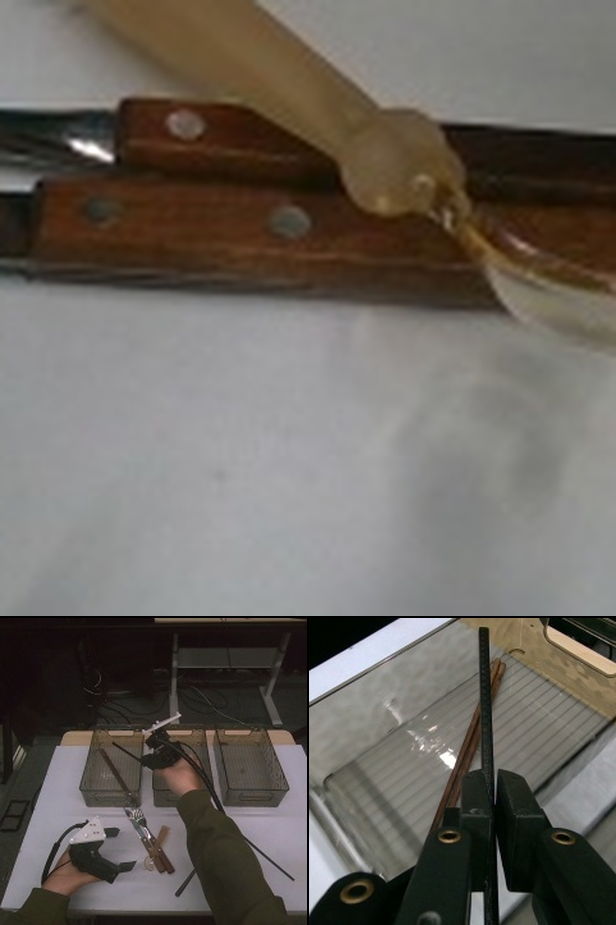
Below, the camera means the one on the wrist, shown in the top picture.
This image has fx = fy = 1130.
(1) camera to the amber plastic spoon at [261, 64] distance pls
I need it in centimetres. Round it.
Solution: Maybe 17 cm.
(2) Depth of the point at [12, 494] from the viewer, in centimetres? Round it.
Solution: Looks like 14 cm.
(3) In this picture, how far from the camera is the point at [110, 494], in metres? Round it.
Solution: The camera is 0.14 m from the point at [110, 494].
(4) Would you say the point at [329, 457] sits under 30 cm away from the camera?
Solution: Yes
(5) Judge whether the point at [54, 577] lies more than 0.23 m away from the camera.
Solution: No
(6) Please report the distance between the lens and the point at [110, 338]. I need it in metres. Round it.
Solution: Around 0.16 m.
